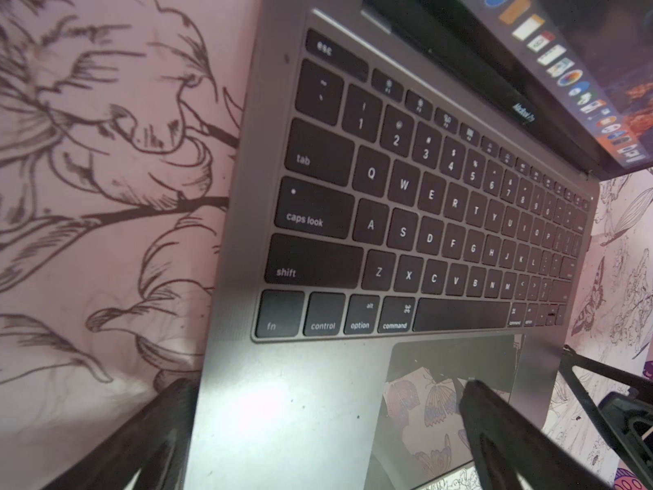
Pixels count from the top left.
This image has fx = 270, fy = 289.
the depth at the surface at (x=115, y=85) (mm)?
72 millimetres
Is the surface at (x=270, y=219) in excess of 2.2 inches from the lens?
yes
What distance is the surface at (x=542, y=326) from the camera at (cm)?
21.5 centimetres
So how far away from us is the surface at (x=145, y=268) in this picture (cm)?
8.2 centimetres
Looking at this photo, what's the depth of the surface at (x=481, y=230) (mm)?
151 millimetres
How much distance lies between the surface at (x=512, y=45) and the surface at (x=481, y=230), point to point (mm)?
80 millimetres
